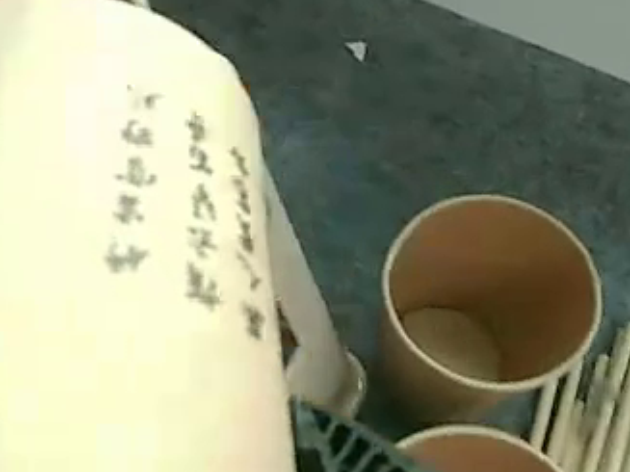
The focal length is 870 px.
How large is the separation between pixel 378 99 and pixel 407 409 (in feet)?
0.477

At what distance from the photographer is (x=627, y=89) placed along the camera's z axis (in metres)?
0.421

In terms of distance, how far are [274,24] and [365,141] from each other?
73 mm

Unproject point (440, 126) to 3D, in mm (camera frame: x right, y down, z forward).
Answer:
(58, -51, 400)

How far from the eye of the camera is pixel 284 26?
411 mm

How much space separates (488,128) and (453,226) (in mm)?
96

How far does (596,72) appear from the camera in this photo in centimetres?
42.3

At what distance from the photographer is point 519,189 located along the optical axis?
15.45 inches

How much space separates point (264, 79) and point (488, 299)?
14.2 centimetres

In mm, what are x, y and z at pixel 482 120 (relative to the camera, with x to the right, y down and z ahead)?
(78, -54, 404)

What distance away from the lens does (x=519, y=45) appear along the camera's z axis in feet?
1.387

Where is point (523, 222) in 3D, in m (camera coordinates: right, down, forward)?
(0.076, -0.005, 0.314)

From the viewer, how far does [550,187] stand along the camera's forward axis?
395mm

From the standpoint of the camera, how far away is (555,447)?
0.340 meters

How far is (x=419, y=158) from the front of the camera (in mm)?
392

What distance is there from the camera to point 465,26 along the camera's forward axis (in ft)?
1.389

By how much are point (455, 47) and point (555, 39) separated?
85mm
